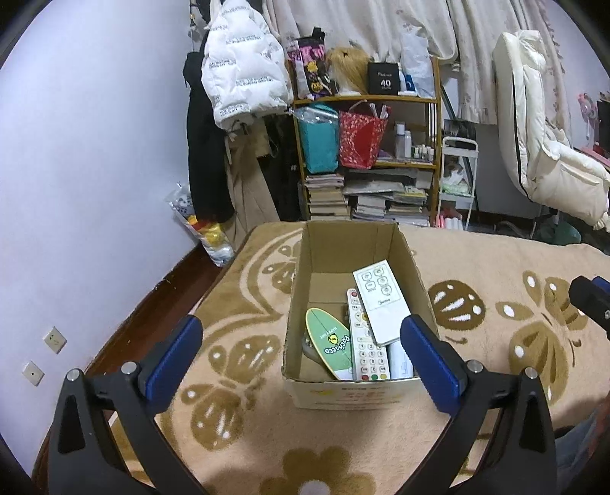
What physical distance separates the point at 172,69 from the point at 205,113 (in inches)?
17.82

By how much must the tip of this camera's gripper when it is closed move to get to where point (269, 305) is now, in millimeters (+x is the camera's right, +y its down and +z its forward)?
(-55, 63, 267)

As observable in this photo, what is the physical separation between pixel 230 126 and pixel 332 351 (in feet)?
2.878

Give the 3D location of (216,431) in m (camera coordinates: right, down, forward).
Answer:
(-0.103, 0.224, 0.208)

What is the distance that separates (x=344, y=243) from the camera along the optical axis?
1.227 ft

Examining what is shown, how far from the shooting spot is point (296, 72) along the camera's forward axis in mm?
822

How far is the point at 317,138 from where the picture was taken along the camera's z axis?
3.141 feet

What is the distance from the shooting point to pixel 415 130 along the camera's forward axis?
1.042m

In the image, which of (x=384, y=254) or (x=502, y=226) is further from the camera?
(x=502, y=226)

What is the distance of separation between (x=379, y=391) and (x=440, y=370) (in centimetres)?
13.7

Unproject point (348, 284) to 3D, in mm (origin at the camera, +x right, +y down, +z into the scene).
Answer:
(79, 60, 387)

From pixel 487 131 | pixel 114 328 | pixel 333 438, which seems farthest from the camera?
pixel 487 131

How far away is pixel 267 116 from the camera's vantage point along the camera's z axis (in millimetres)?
1037

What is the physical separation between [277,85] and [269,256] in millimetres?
632

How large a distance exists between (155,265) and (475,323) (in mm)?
1233

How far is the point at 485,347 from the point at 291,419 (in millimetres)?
288

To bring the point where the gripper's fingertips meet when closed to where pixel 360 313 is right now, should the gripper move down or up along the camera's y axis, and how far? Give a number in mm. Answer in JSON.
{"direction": "down", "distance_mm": 44}

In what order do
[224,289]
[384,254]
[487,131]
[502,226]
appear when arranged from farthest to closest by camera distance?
[502,226] → [487,131] → [224,289] → [384,254]

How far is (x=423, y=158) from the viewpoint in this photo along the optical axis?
99.7 cm

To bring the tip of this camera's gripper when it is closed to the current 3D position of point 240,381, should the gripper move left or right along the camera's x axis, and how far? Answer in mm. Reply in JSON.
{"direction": "left", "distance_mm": 83}

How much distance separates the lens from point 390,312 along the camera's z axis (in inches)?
9.86

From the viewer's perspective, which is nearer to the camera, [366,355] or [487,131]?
[366,355]

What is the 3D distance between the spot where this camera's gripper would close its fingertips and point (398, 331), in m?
0.159

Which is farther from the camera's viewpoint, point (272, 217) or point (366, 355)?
point (272, 217)

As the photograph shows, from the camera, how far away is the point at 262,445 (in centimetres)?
19.5

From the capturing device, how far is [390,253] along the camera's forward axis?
36.1 cm

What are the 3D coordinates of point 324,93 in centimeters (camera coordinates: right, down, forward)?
(10.6, -71.3, 90.3)
